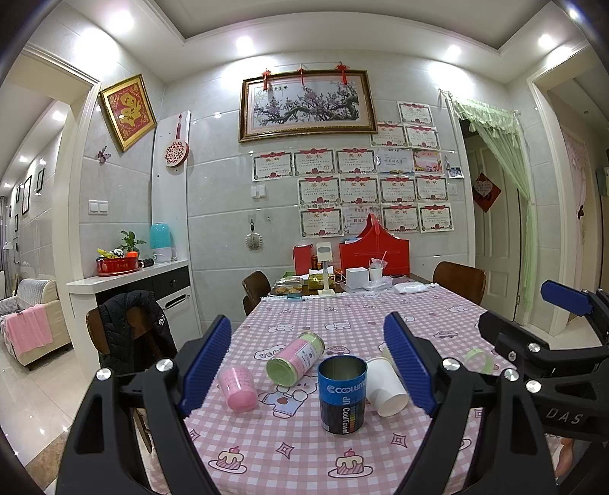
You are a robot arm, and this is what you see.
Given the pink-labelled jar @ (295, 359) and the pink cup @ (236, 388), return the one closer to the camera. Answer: The pink cup is closer to the camera.
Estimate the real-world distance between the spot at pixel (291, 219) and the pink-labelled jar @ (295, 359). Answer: It comes to 1.19m.
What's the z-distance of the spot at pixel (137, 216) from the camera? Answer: About 1.36m from the camera.
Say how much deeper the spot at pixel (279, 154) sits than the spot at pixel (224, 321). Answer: Something like 1.36m.
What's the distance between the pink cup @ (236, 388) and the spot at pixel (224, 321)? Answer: roughly 0.28m
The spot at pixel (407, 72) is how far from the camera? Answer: The camera is 1.34m from the spot at pixel (407, 72).
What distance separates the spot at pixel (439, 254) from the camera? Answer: Looks like 1.47m.
